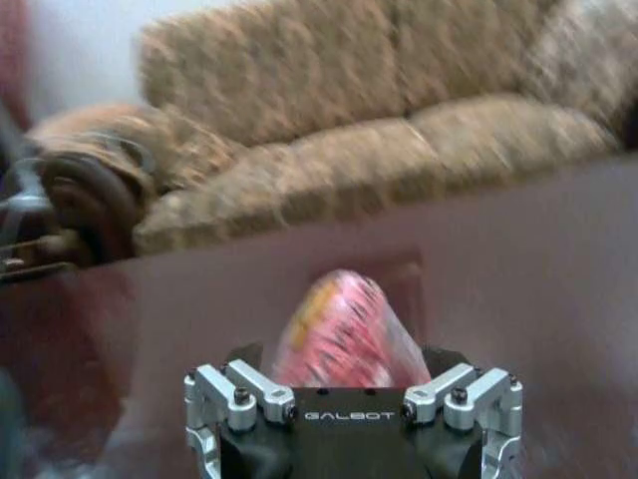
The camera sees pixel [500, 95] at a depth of 1.463 meters.
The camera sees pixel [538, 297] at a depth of 0.438 meters.
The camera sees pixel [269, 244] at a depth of 0.712 meters.
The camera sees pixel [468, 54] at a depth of 1.451 meters.
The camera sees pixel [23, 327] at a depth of 0.658 meters.
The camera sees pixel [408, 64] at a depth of 1.502 meters.
